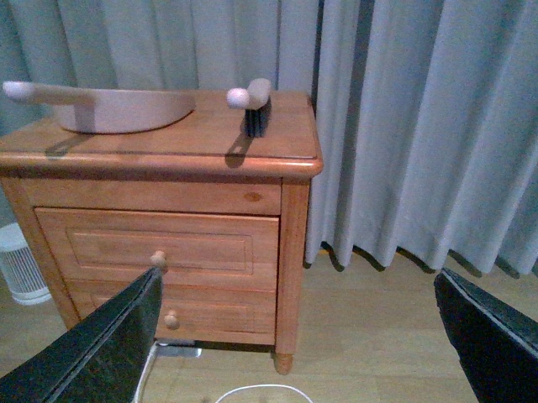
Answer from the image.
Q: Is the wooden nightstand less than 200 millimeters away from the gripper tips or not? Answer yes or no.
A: No
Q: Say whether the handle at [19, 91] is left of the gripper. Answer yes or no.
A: Yes
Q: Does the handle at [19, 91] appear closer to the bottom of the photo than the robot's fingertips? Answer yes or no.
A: No
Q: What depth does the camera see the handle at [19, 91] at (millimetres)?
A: Around 355 millimeters
